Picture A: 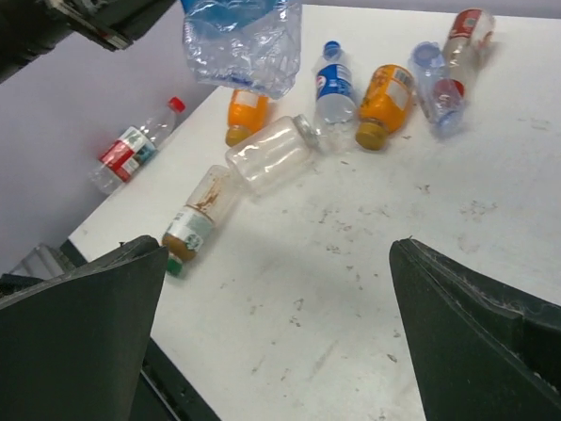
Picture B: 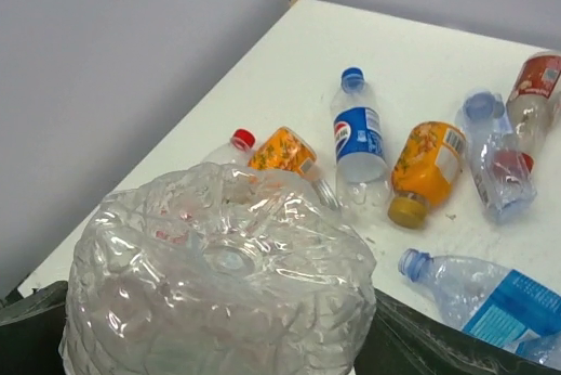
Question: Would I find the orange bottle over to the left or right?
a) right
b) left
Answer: a

